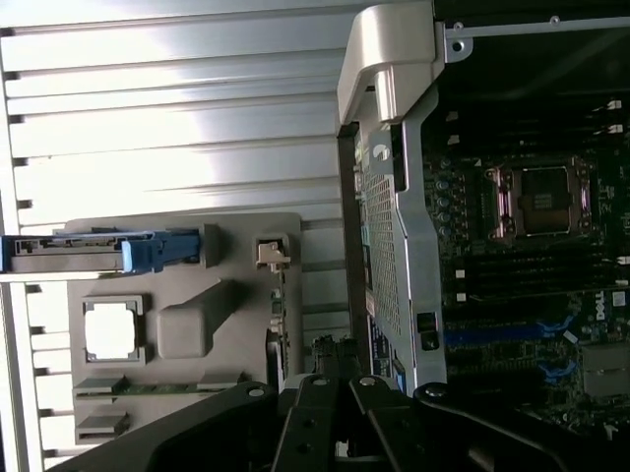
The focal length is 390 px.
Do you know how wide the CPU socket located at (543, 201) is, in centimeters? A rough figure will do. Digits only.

8

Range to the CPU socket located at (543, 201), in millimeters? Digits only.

344

